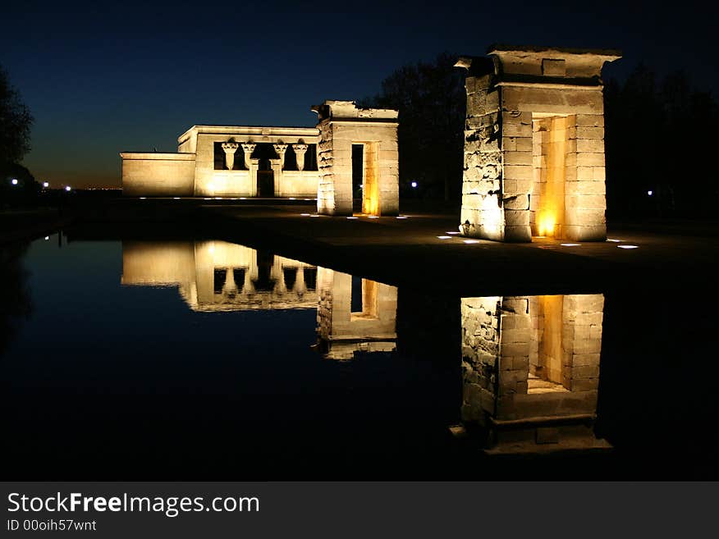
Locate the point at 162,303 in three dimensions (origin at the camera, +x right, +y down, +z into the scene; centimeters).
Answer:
(-279, 48, 1015)

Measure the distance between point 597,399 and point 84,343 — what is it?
5.04m

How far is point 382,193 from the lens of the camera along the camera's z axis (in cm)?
2786

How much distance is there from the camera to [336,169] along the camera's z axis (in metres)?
27.2

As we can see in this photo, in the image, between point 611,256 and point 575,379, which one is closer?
point 575,379

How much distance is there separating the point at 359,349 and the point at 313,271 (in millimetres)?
6709

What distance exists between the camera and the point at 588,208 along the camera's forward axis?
663 inches

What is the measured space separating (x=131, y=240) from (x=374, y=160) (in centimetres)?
1023

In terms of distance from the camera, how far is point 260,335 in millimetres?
7738

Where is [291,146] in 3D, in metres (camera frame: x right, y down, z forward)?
(-4.39, -7.98, 46.31)

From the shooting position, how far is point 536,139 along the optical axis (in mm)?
18297

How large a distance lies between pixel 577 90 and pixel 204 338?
40.3ft

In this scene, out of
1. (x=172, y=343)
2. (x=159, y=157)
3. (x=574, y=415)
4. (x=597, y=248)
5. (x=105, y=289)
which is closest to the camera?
(x=574, y=415)

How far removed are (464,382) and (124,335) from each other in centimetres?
401

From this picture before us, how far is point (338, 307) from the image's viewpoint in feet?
31.2

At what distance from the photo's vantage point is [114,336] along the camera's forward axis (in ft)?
25.3

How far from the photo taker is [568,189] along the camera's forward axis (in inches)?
674

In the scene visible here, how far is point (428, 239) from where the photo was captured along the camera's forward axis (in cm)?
1677

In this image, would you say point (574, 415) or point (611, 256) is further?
point (611, 256)

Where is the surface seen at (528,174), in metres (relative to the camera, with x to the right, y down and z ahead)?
(3.82, -2.16, 16.19)

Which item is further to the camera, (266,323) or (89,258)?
(89,258)

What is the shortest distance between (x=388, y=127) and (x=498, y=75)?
471 inches

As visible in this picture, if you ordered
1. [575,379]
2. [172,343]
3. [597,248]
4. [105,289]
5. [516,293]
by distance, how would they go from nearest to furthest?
[575,379] < [172,343] < [516,293] < [105,289] < [597,248]
